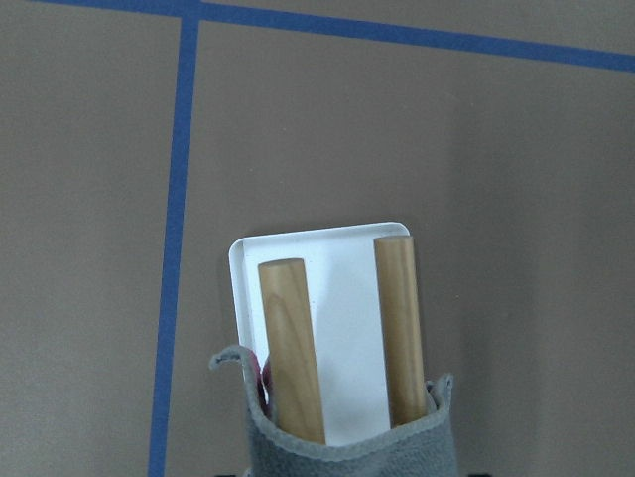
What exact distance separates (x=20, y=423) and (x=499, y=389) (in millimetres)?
290

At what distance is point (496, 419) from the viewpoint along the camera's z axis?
0.939ft

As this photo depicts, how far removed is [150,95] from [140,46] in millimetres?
28

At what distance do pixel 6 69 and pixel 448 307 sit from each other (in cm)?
28.9

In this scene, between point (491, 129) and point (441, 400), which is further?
point (491, 129)

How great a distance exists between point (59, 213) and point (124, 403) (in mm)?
118

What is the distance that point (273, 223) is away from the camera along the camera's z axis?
0.270 metres

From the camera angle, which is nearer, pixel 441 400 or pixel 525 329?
pixel 441 400

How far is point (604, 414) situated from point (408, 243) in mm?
219

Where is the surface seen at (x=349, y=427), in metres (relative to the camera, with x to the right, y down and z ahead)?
(0.019, 0.113, 0.280)

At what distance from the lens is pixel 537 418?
0.942ft

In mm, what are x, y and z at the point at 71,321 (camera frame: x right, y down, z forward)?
(-144, 47, 270)

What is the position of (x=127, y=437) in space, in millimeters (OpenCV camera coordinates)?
(-114, 118, 277)

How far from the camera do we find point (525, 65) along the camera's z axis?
0.884ft

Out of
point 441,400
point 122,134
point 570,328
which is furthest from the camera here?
point 570,328

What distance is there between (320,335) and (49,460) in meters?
0.180

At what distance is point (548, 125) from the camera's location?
0.895 ft

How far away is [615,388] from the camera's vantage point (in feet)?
0.944

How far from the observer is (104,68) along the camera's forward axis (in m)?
0.260

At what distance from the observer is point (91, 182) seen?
0.867ft

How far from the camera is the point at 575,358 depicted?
28.5cm

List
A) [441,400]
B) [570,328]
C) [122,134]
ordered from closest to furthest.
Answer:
[441,400] → [122,134] → [570,328]
